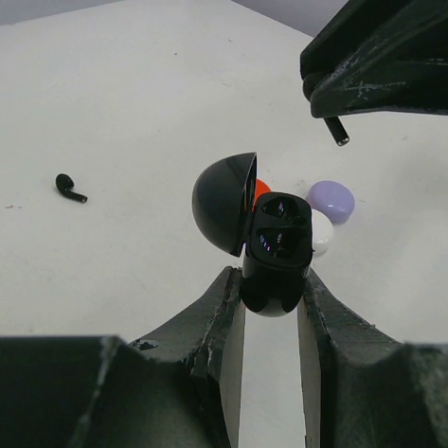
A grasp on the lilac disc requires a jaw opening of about 4.8 cm.
